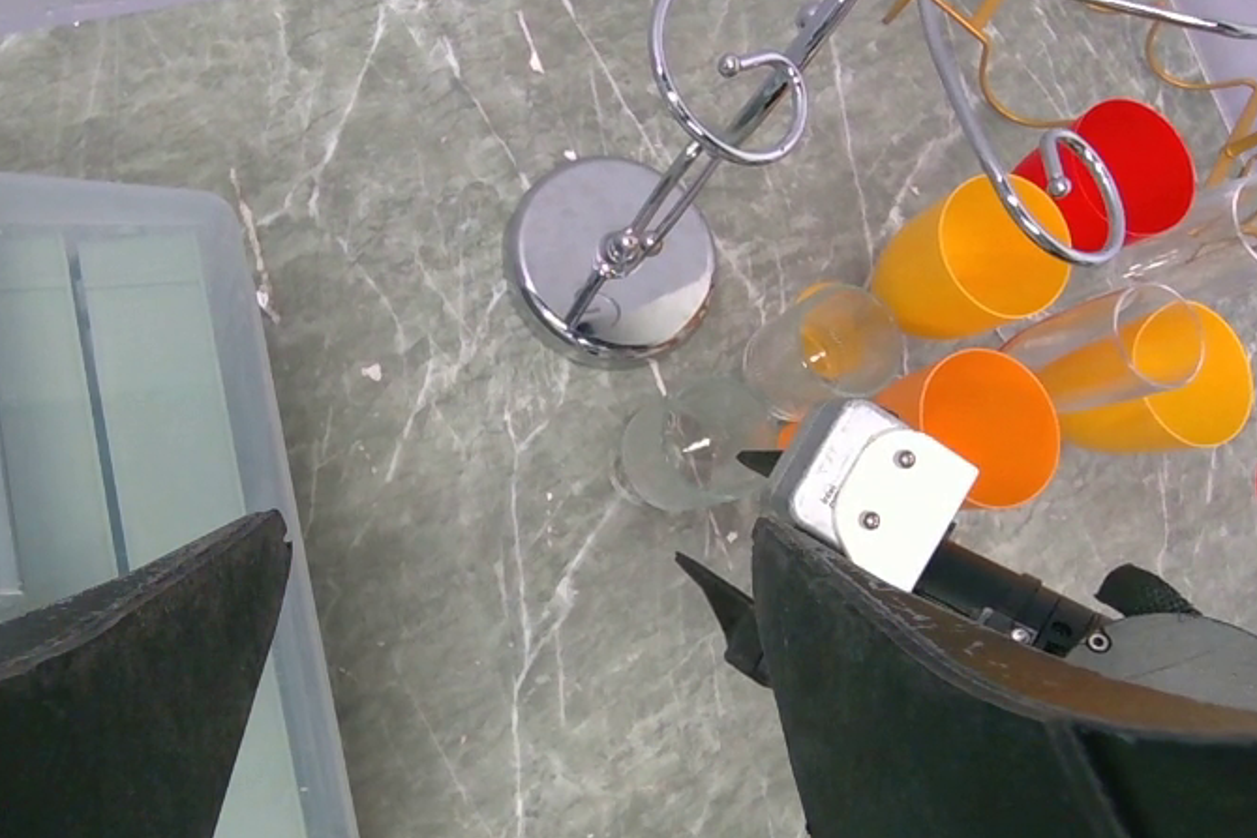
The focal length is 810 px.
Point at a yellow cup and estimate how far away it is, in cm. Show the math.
Position in the image: (1194, 415)
Endpoints: (1119, 451), (1241, 345)
Size in pixels = √((1241 − 1119)² + (451 − 345)²) = 162 px
Real size ≈ 8.9 cm
Depth = focal length × real size / size in pixels = 810 × 8.9 / 162 = 44.5 cm
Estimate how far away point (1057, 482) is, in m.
0.613
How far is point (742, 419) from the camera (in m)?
0.556
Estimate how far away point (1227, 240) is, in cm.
45.6
